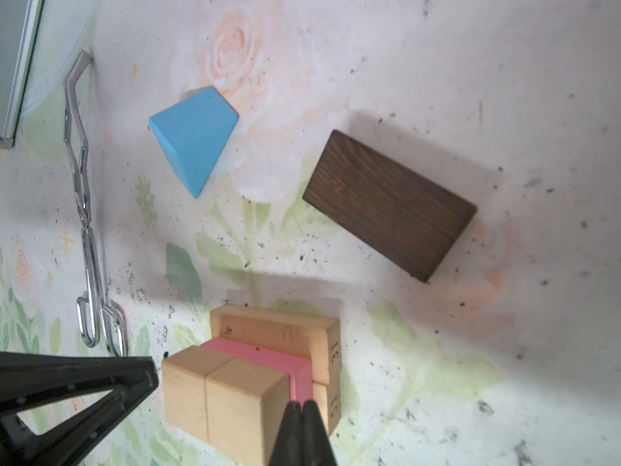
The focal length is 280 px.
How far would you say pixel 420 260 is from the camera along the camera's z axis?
10.3 cm

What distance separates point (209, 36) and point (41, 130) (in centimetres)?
23.6

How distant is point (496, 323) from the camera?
0.105 metres

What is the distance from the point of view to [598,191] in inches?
3.60

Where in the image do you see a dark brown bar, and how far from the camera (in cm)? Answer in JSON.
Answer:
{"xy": [388, 203], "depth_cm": 10.8}

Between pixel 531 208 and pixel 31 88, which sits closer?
pixel 531 208

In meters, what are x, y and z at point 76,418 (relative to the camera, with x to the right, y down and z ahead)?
(-0.115, 0.085, 0.129)

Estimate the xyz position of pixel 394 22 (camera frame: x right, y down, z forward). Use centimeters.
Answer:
(3.2, -7.5, 11.8)

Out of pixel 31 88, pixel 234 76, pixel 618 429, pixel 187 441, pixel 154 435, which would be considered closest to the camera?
pixel 618 429

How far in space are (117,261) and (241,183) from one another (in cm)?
14.6

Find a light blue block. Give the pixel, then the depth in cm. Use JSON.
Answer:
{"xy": [195, 136], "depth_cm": 14.8}

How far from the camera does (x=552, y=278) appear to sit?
97mm

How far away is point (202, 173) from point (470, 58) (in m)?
0.134

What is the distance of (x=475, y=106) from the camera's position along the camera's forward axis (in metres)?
0.106

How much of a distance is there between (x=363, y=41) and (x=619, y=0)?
0.246 ft

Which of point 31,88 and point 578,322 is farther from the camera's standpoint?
point 31,88

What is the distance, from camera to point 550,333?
0.098m

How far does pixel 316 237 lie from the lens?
139mm

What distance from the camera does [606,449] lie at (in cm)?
9.2
